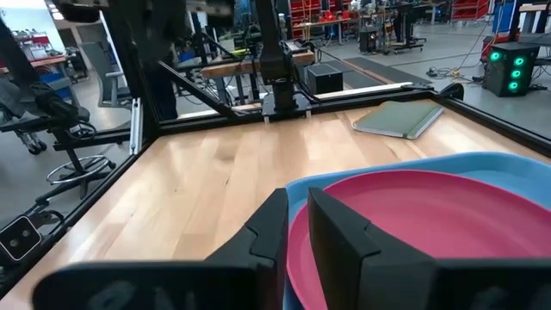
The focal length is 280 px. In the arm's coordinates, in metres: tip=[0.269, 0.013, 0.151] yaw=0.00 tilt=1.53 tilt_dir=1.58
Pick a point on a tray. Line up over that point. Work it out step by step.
Tray: at (511, 171)
Where the gripper would land: below the image
Offset right in the image ≈ 0.294 m
Offset up in the image ≈ 0.248 m
Image right, in the arm's axes = (cos(yaw), sin(yaw)) = (cos(0.00), sin(0.00)) = (1.000, 0.000)
Image up, in the arm's axes = (-sin(yaw), cos(yaw)) = (0.000, 1.000)
Move = offset right × image right + offset up × image up = 0.294 × (1.000, 0.000) + 0.248 × (0.000, 1.000) = (0.294, 0.248) m
Goal = tip + move = (0.269, 0.013) + (0.294, 0.248) = (0.563, 0.261) m
Length of the move = √(0.294² + 0.248²) = 0.385 m
Lined up to begin with (within 0.02 m)? 0.385 ≥ 0.02, so no
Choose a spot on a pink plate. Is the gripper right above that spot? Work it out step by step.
Pink plate: at (448, 213)
Where the gripper would land: below the image
Offset right in the image ≈ 0.169 m
Offset up in the image ≈ 0.176 m
Image right, in the arm's axes = (cos(yaw), sin(yaw)) = (cos(0.00), sin(0.00)) = (1.000, 0.000)
Image up, in the arm's axes = (-sin(yaw), cos(yaw)) = (0.000, 1.000)
Move = offset right × image right + offset up × image up = 0.169 × (1.000, 0.000) + 0.176 × (0.000, 1.000) = (0.169, 0.176) m
Goal = tip + move = (0.269, 0.013) + (0.169, 0.176) = (0.438, 0.189) m
Length of the move = √(0.169² + 0.176²) = 0.244 m
Lined up (within 0.02 m)? 0.244 ≥ 0.02, so no
